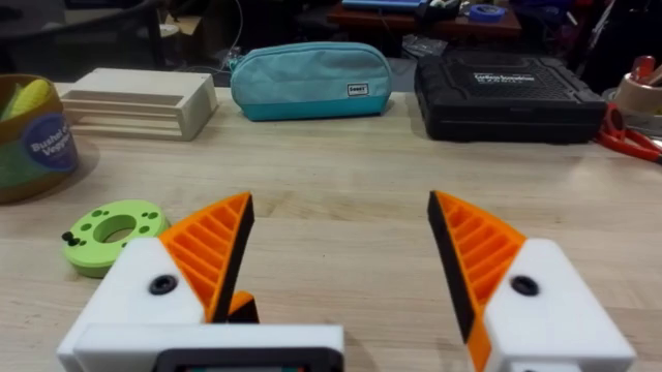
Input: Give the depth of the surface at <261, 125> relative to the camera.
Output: About 55.6 centimetres.
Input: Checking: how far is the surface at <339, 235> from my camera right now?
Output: About 38.7 centimetres.
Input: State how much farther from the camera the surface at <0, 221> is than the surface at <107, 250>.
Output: About 5.6 centimetres.
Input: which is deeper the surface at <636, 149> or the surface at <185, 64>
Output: The surface at <185, 64>.
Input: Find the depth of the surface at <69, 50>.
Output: About 99.4 centimetres.
